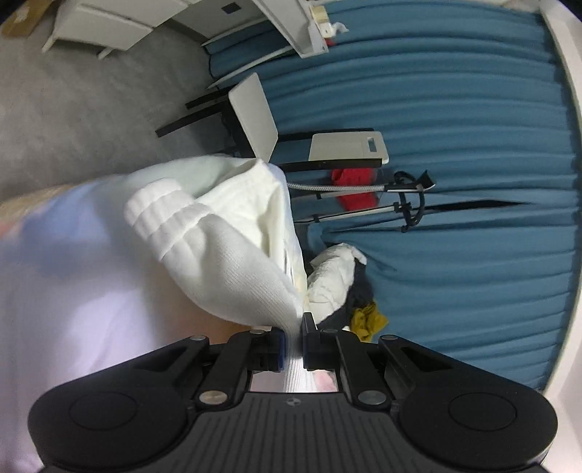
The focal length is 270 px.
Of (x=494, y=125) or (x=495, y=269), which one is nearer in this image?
(x=494, y=125)

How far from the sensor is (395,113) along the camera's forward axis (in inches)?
53.28

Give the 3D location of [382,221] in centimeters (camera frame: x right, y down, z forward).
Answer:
(56.0, -19.2, 163.5)

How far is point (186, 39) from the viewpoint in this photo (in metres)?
1.206

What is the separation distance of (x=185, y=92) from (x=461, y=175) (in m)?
1.720

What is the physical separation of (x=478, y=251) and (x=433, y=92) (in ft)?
3.479

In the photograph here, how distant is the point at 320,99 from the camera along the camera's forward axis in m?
1.435

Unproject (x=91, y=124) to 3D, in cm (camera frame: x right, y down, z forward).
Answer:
(-76.8, -48.7, 72.3)

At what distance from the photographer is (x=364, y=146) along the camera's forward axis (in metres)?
1.201

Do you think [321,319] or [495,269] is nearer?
[321,319]

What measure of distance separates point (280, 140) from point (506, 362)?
8.260ft

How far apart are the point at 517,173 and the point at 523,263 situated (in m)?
0.649

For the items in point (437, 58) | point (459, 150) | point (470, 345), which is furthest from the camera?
point (470, 345)

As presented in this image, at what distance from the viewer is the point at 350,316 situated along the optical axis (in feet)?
4.882

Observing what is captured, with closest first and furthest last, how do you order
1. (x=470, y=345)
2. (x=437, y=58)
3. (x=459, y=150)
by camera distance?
1. (x=437, y=58)
2. (x=459, y=150)
3. (x=470, y=345)

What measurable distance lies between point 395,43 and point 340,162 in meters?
0.889

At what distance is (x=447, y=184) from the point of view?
1.439m

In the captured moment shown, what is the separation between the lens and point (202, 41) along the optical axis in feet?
4.344

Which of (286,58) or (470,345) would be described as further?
(470,345)

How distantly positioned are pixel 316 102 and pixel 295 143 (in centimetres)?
29.6

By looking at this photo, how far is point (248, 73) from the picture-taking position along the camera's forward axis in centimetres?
143.0

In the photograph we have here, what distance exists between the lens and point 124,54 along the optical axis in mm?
799

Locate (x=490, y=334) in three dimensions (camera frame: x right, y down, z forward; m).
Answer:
(1.558, 0.656, 1.654)
